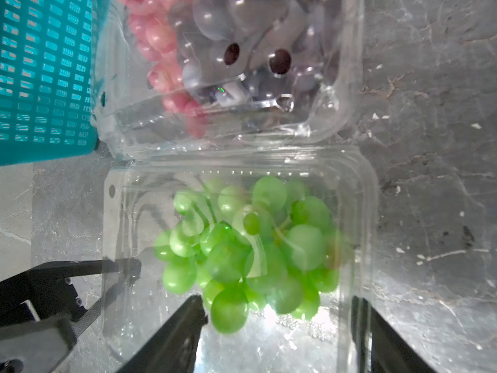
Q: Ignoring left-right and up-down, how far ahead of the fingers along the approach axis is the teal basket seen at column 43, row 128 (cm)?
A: 16.9 centimetres
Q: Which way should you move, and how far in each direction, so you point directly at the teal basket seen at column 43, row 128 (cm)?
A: left: 26.4 centimetres, then up: 3.8 centimetres
